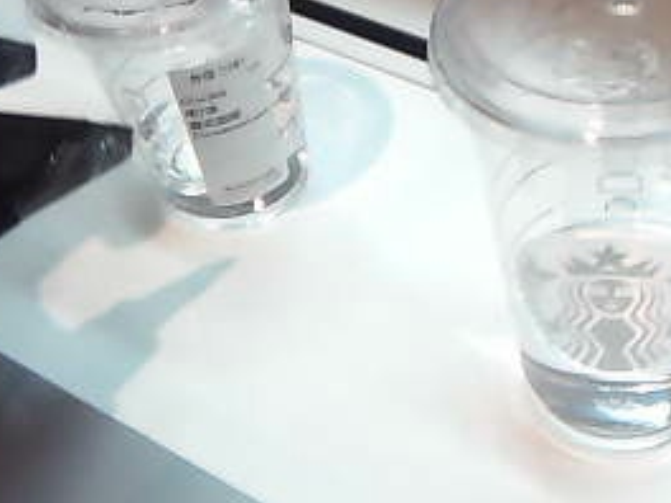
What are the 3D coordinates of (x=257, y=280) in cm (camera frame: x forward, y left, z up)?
(44.7, 2.9, -1.1)

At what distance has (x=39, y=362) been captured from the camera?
1.431 feet

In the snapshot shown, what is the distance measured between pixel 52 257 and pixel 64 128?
0.119 meters

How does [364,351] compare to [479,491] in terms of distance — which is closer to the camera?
[479,491]

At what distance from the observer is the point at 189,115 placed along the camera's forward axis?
1.390 ft

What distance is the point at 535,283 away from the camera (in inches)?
12.35

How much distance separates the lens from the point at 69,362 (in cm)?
43.4

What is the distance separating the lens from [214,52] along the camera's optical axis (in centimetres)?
40.5

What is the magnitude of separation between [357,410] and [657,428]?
0.102m

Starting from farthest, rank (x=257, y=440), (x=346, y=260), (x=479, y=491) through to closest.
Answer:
1. (x=346, y=260)
2. (x=257, y=440)
3. (x=479, y=491)

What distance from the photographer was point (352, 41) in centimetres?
54.7

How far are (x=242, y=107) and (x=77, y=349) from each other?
106 mm

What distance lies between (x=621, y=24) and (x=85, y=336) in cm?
24.5

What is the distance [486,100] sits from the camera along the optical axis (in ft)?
0.887

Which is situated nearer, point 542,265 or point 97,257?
point 542,265

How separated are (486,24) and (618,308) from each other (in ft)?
0.277

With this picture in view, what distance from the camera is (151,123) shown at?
432mm

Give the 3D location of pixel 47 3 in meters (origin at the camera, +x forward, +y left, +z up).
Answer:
(0.410, 0.096, 0.083)

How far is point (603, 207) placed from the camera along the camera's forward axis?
0.907 ft

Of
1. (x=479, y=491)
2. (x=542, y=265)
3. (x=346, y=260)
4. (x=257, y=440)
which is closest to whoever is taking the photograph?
(x=542, y=265)

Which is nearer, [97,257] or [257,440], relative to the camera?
[257,440]

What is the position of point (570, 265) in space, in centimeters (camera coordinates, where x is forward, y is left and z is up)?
(29.8, -6.1, -0.4)

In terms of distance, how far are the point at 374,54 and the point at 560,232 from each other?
0.265m
